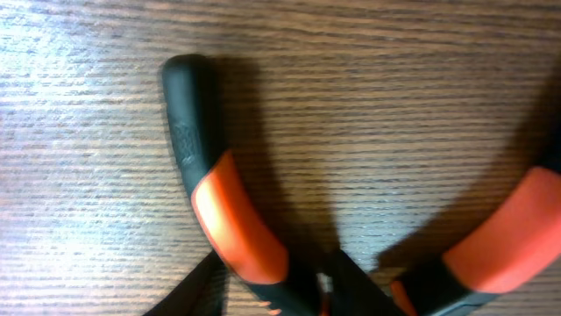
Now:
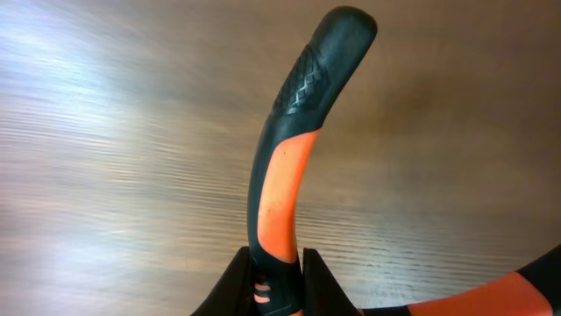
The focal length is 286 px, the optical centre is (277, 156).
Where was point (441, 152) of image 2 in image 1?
[474, 109]
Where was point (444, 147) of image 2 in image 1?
[482, 99]
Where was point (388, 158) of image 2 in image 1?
[366, 130]
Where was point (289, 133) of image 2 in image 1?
moved
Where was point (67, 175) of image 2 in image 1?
out of view
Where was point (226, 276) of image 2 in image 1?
on the gripper
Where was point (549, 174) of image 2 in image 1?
out of view
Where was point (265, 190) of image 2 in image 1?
moved
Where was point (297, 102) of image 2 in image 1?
moved
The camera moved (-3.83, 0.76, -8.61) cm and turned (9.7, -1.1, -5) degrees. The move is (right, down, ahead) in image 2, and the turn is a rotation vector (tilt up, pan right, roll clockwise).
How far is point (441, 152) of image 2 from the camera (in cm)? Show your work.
In image 1: (474, 109)
Lens distortion: small
With the camera's turn undone = (474, 109) rotated by (-9.7, 1.1, 5) degrees = (482, 175)
Disparity in x = 482 - 441 = 41 px
Pixels from centre = 482 - 277 = 205 px
Depth = (focal length * move right - pixels from centre * move ahead) / disparity = (286 * (-3.83) - 205 * (-8.61)) / 41 = (-1095.38 - (-1765.05)) / 41 = 669.67 / 41 = 16.3 cm
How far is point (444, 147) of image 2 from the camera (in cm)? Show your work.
In image 1: (482, 99)
Lens distortion: small
With the camera's turn undone = (482, 99) rotated by (-9.7, 1.1, 5) degrees = (490, 166)
Disparity in x = 490 - 444 = 46 px
Pixels from centre = 490 - 277 = 213 px
Depth = (focal length * move right - pixels from centre * move ahead) / disparity = (286 * (-3.83) - 213 * (-8.61)) / 46 = (-1095.38 - (-1833.93)) / 46 = 738.55 / 46 = 16.1 cm
